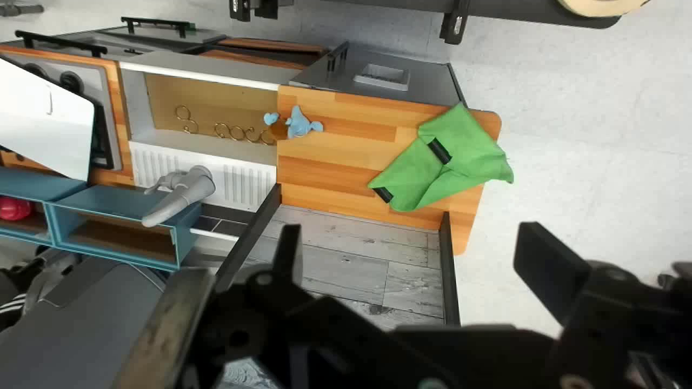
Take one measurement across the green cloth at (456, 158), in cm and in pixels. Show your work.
True span ~ 19.9 cm
Edges: (392, 194), (492, 139)
Apparent span = sqrt((492 - 392)**2 + (194 - 139)**2) = 114 px
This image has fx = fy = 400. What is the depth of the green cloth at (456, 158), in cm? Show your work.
Distance = focal length * true span / apparent span = 400 * 19.9 / 114 = 69.8 cm
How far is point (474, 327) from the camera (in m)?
0.10
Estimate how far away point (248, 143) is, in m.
0.88
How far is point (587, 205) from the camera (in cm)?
129.3
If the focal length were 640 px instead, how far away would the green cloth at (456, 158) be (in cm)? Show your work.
Distance = focal length * true span / apparent span = 640 * 19.9 / 114 = 111.7 cm
